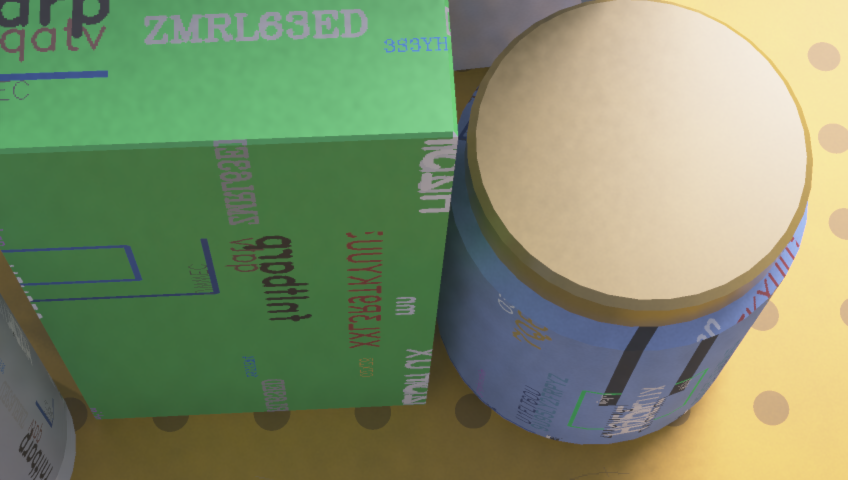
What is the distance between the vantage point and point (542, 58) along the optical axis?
38.4 centimetres

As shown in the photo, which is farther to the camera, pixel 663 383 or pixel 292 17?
pixel 663 383

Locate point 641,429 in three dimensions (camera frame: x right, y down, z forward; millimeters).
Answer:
(61, 53, 448)

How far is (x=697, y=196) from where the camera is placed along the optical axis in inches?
14.61

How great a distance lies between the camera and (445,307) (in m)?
0.442

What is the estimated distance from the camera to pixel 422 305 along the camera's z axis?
1.265 ft

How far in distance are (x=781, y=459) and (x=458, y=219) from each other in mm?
138

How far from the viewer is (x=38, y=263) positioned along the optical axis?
34.7cm

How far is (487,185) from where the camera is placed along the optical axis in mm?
370

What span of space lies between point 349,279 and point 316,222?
0.035 metres

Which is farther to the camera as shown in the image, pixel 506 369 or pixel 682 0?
pixel 682 0

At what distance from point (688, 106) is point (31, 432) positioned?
7.12 inches

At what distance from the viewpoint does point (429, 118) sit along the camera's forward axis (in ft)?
0.988

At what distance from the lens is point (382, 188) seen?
1.052 feet

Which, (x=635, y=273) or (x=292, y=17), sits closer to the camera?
(x=292, y=17)

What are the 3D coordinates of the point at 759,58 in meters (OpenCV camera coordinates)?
(0.081, -0.044, 0.386)

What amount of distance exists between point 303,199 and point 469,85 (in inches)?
7.45
